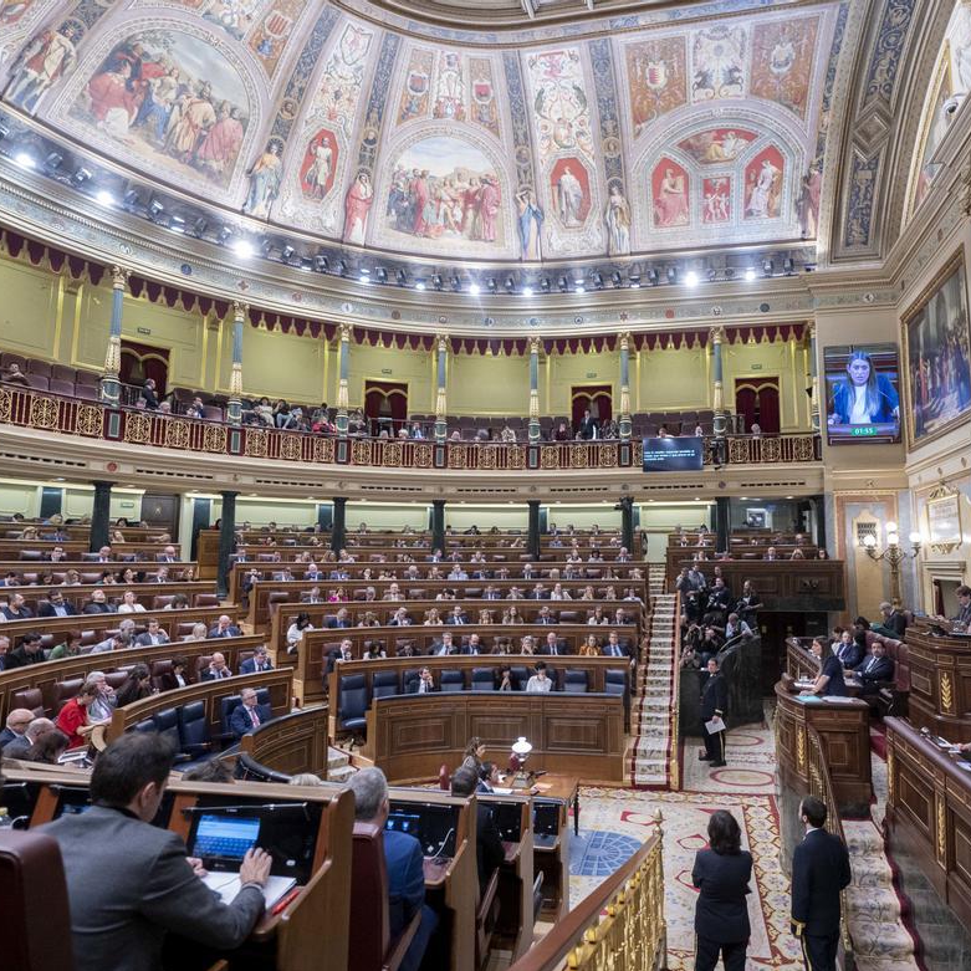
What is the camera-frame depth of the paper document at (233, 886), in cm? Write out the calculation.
Edge pixels: (201, 880), (297, 886)
Actual size across the view ≈ 29.6 cm
Size in pixels = √((297 − 201)² + (886 − 880)²) = 96 px
Focal length ≈ 720 px
Distance from the camera = focal length × actual size ÷ size in pixels = 720 × 29.6 ÷ 96 = 222.0 cm
